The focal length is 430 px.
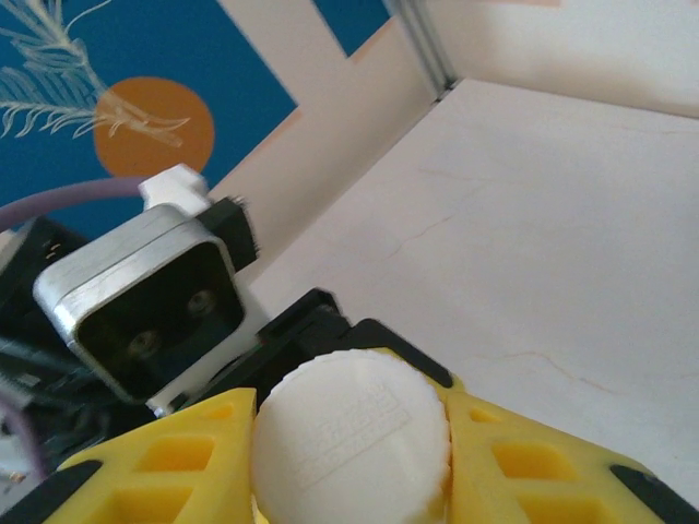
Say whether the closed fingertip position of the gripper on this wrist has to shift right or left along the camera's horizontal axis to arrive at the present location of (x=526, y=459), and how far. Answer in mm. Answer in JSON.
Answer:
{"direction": "right", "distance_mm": 29}

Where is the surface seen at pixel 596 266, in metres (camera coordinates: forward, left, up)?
(0.400, -0.234, -0.005)

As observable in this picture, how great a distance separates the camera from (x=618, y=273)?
38.5 cm

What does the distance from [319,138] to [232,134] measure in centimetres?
14.5

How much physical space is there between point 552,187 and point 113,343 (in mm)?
486

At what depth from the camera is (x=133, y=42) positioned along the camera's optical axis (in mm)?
534

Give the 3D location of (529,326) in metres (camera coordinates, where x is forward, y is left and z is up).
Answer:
(0.402, -0.171, -0.061)

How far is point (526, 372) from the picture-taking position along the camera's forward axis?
37.8 cm

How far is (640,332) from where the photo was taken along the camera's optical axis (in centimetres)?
34.8

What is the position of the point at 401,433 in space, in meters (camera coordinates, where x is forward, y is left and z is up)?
(0.081, -0.010, -0.032)

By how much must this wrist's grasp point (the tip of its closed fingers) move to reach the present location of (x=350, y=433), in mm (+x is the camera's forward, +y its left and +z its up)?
(-13, 1, 1)

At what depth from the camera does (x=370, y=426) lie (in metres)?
0.082

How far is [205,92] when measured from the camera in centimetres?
59.8

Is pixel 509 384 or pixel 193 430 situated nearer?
pixel 193 430

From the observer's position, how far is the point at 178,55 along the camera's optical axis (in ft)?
1.847

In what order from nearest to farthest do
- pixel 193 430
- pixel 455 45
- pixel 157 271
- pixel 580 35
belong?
pixel 193 430, pixel 157 271, pixel 580 35, pixel 455 45

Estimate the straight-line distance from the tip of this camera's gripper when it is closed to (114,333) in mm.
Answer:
61

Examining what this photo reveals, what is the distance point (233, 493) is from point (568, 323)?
38.7cm

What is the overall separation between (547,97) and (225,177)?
47.4 cm

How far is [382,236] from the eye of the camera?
23.06 inches

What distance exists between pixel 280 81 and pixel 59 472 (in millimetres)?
655

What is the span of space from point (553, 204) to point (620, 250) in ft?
0.301

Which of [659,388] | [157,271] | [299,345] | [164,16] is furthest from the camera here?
[164,16]

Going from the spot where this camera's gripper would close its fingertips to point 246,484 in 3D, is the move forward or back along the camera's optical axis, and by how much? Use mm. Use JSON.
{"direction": "back", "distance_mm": 23}

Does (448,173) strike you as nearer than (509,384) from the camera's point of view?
No

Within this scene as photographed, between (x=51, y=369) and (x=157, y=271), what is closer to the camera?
(x=157, y=271)

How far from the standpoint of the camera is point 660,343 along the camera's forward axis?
33.7 centimetres
